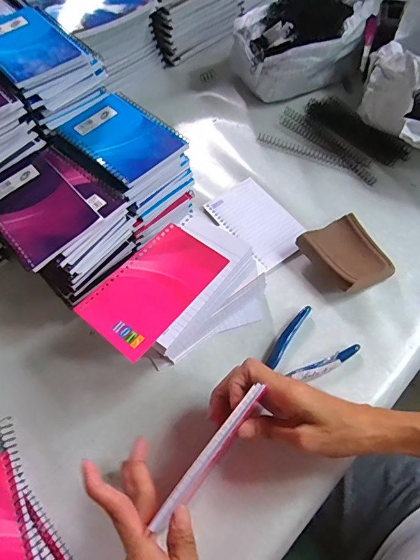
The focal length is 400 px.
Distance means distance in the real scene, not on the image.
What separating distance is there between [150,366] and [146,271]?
106 mm

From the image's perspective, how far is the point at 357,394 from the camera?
15.55 inches

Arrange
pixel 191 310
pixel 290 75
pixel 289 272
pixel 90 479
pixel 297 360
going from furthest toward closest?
pixel 290 75 > pixel 289 272 > pixel 297 360 > pixel 191 310 > pixel 90 479

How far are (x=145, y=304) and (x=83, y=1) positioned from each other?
1.702 feet

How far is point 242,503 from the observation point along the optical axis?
0.354m

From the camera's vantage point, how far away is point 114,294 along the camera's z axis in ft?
1.230

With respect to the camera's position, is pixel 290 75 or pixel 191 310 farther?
pixel 290 75

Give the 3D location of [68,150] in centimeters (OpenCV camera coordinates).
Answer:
(-15.8, -14.5, 45.3)

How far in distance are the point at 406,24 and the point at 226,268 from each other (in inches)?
18.14

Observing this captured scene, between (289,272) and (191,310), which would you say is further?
(289,272)

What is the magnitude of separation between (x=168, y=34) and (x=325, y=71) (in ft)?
0.851

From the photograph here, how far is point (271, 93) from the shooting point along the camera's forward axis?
60.9 cm

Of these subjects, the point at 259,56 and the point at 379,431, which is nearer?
the point at 379,431

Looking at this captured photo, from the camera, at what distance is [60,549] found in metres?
0.344

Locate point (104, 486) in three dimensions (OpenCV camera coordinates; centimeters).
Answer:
(-7.7, 15.1, 29.4)

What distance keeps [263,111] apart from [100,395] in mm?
470

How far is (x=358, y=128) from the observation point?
57.4 centimetres

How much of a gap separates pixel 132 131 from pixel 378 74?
32.9cm

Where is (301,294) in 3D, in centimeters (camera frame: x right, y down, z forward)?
(10.5, 1.6, 45.5)

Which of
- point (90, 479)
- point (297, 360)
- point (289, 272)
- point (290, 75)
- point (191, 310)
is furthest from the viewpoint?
point (290, 75)

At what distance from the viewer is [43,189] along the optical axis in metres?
0.414

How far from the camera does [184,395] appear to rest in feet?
1.329

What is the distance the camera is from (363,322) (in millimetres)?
432
